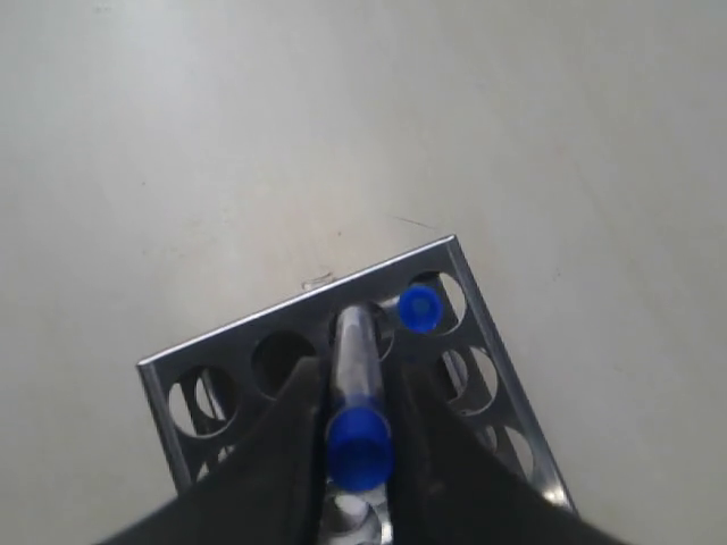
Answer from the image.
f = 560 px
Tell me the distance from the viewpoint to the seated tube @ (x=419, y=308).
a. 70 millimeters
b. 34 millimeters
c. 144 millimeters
c. 144 millimeters
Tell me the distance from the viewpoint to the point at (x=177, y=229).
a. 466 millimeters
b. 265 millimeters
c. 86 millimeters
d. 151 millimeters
b. 265 millimeters
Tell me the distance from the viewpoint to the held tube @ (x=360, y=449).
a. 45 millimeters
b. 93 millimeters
b. 93 millimeters
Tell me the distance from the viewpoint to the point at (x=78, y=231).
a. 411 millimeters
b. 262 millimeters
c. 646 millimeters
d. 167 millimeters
b. 262 millimeters
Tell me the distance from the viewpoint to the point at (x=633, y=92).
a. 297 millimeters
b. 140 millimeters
a. 297 millimeters
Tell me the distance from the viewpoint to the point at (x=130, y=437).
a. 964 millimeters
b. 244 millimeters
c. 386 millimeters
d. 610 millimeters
b. 244 millimeters
